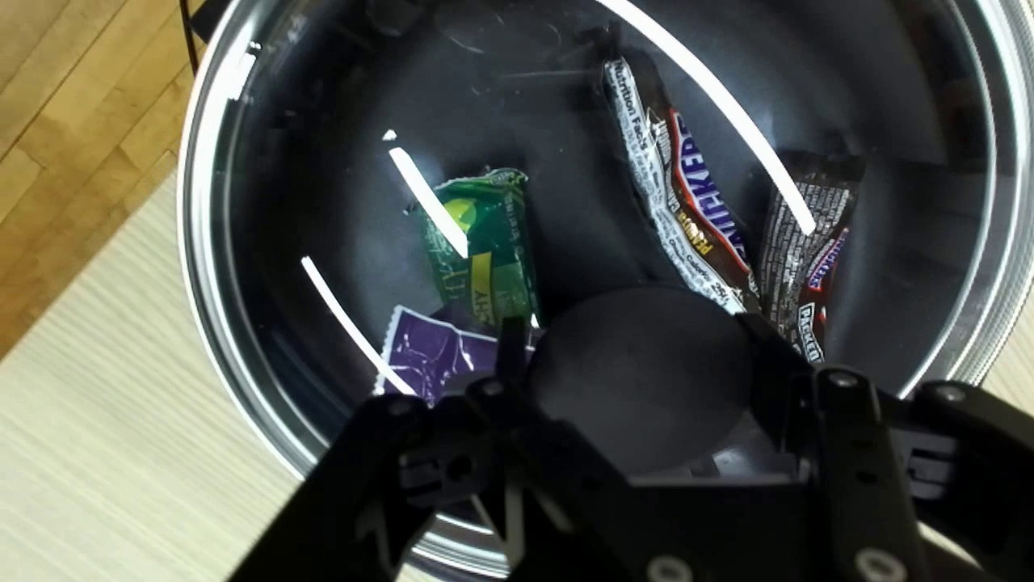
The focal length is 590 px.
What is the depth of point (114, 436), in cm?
30.1
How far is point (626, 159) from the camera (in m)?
0.249
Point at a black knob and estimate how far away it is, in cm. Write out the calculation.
Pixel: (637, 379)
Endpoints: (566, 311), (728, 433)
Span in the image = √((728 − 566)² + (433 − 311)²) = 203 px
Actual span ≈ 4.9 cm
Depth = focal length × actual span / span in the image = 590 × 4.9 / 203 = 14.2 cm
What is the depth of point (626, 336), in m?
0.147
